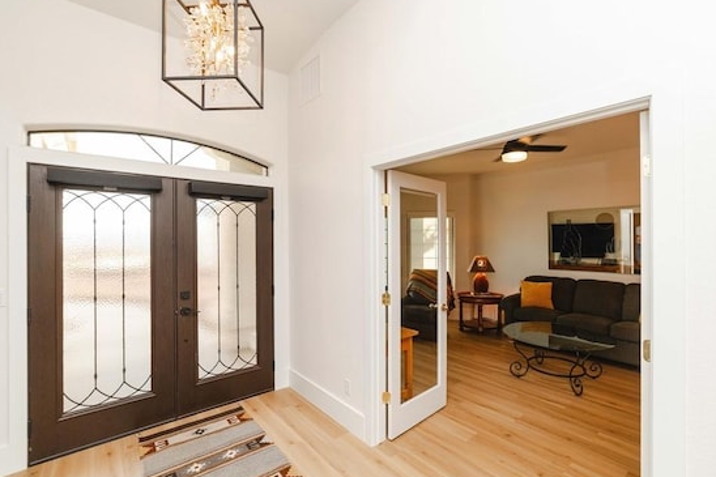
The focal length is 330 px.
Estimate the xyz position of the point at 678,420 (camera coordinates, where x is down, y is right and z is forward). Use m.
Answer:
(0.69, 1.23, 1.25)

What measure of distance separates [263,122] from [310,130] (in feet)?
1.94

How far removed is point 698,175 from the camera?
1.22 meters

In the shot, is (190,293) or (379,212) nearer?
(379,212)

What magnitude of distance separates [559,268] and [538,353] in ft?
5.69

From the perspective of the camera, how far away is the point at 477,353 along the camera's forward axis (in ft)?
15.7

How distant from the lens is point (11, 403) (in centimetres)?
232

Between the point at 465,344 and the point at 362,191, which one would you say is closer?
the point at 362,191

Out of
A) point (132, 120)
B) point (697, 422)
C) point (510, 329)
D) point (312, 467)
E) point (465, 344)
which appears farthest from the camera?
point (465, 344)

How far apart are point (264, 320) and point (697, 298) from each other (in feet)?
10.8

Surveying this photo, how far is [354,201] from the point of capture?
277 cm

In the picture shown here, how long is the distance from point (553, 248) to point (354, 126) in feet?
14.6

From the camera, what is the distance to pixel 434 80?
214 centimetres

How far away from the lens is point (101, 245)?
8.90 ft

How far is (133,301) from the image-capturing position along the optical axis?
112 inches

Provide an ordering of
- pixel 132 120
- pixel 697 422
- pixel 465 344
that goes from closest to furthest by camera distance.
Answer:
1. pixel 697 422
2. pixel 132 120
3. pixel 465 344

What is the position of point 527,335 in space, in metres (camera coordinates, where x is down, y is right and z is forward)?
(1.17, 2.06, 4.00)

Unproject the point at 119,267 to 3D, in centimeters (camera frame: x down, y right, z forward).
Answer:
(24, -198, 278)

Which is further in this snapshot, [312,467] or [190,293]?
[190,293]

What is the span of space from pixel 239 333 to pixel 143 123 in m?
2.11

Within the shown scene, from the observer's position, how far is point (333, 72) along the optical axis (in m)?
3.01

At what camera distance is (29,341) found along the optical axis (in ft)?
7.87

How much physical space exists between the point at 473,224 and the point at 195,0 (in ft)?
18.4
